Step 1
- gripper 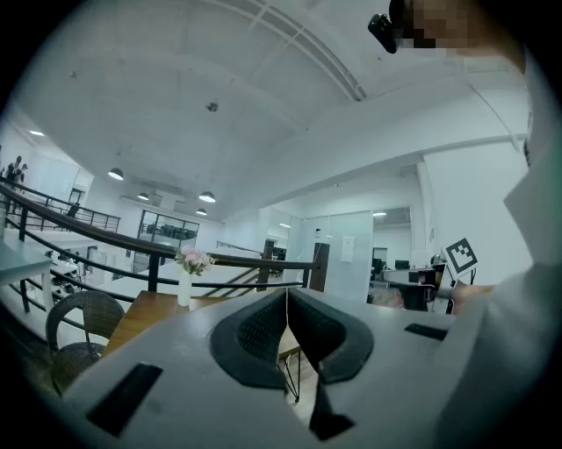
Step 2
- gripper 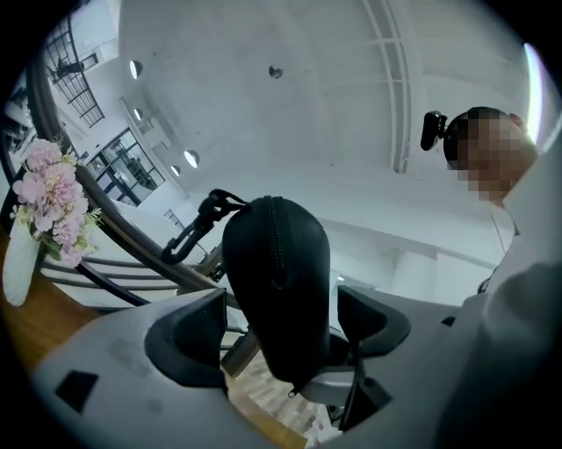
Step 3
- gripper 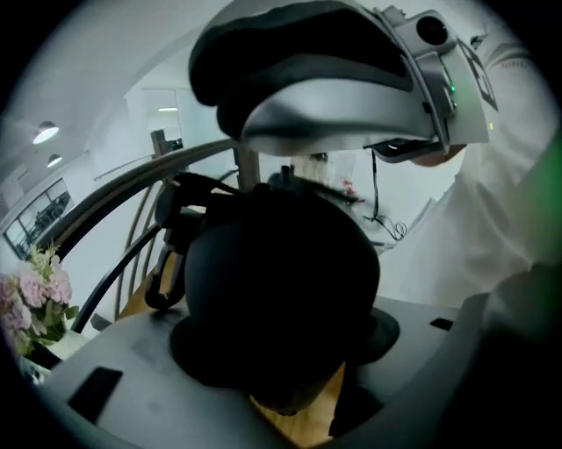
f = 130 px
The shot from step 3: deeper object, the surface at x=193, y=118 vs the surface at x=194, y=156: the surface at x=193, y=118
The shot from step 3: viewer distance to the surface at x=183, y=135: 236 cm
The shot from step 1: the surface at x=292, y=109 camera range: 192 cm
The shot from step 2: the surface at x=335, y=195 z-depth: 172 cm
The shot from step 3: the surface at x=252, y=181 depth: 123 cm
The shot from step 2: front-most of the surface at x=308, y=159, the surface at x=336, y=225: the surface at x=336, y=225
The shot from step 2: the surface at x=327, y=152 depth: 218 cm
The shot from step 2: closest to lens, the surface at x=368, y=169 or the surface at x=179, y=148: the surface at x=368, y=169
